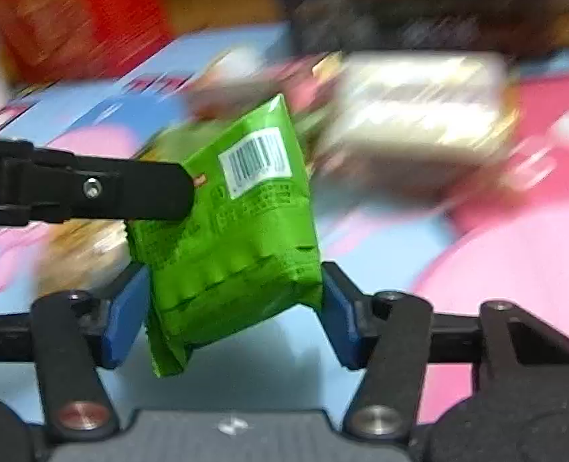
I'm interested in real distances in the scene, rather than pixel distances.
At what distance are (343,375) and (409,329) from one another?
90 millimetres

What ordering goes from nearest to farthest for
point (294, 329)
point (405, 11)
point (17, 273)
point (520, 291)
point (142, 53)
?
point (520, 291), point (294, 329), point (17, 273), point (405, 11), point (142, 53)

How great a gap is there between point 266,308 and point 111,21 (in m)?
0.421

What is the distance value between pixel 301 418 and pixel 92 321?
0.166 ft

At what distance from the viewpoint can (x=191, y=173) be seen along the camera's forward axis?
14.2cm

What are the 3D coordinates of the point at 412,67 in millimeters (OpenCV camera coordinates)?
(65, -79, 232)

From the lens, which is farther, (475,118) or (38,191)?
(475,118)

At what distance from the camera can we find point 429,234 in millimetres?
208

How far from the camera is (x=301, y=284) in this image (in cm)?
12.7

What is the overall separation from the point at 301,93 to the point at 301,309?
9.4 centimetres

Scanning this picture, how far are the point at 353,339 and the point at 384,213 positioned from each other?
134mm

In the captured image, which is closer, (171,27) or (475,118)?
(475,118)

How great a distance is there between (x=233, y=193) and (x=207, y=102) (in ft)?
0.525

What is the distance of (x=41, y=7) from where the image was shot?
0.446 m

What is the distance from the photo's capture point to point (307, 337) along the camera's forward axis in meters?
0.189

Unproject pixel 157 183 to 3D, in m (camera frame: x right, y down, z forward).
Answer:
(-0.033, -0.012, 0.127)

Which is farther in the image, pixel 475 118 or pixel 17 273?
pixel 17 273

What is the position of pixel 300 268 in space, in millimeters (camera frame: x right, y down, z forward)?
(4, 10, 128)

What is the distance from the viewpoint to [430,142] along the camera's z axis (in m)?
0.198

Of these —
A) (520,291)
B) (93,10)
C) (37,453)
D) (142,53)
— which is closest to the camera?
(37,453)

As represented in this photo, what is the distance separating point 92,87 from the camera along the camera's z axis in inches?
18.54

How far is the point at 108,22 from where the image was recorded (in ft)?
1.457

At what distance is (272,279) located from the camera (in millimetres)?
128
